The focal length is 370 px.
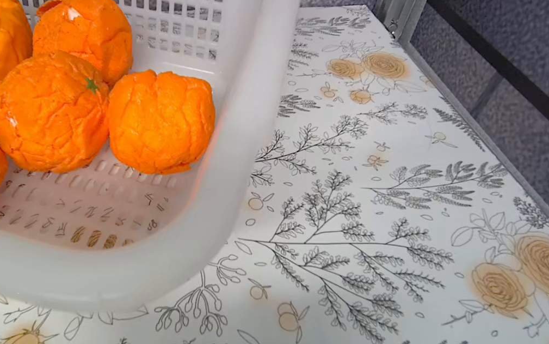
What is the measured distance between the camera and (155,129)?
18.8 centimetres

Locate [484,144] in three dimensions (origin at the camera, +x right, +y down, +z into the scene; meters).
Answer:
(0.152, -0.019, 0.309)

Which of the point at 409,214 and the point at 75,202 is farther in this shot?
the point at 409,214

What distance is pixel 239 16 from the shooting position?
0.276m

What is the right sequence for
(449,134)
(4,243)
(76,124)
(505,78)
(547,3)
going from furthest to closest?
(505,78) > (547,3) > (449,134) > (76,124) > (4,243)

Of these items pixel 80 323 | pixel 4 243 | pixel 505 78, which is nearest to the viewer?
pixel 4 243

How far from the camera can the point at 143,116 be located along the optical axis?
18.6 cm

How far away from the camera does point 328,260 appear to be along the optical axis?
0.704 feet

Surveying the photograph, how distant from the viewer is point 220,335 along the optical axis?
0.574 feet

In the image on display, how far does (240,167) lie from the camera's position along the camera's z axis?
10.3 centimetres

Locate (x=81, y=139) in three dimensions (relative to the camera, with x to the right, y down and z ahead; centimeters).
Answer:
(-10.9, -1.7, 18.9)

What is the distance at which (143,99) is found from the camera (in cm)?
18.7

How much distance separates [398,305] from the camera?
20.6cm

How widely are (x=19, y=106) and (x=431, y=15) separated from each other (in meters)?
0.458

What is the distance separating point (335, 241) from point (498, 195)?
0.123m

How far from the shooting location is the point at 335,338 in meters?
0.187

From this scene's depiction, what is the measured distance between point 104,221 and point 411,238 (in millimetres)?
181

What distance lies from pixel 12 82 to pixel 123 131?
6.3 cm

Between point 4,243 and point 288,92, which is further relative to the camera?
point 288,92

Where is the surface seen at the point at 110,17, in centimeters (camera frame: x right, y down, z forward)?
(-11.0, -9.7, 22.8)

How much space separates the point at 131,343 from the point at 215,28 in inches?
8.48

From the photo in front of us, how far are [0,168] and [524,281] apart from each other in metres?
0.291
